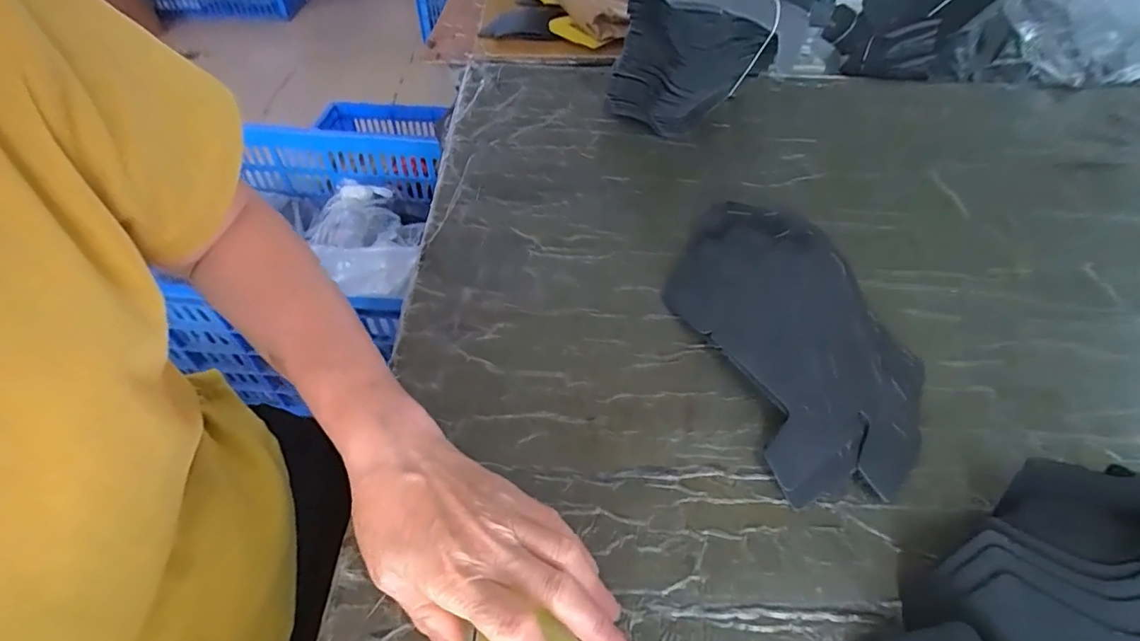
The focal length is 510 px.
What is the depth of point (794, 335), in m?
0.378
